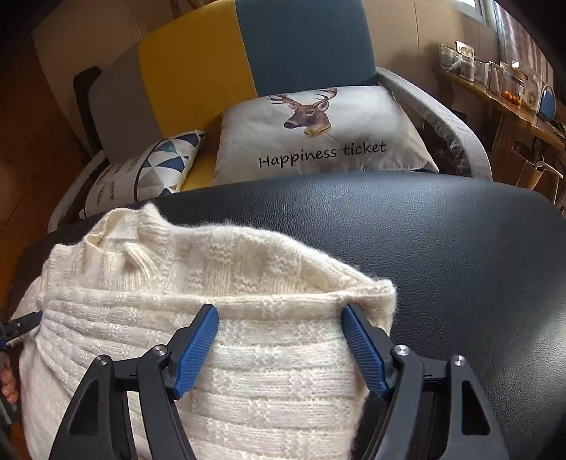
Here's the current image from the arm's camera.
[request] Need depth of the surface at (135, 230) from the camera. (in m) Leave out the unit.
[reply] 0.195
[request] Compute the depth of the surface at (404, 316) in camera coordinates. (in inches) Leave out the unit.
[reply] 4.6
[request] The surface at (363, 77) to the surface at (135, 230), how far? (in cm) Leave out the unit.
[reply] 68.8
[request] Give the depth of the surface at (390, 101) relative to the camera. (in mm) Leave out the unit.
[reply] 398
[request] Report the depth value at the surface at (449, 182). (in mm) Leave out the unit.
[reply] 166
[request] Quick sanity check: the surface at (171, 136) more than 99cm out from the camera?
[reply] no
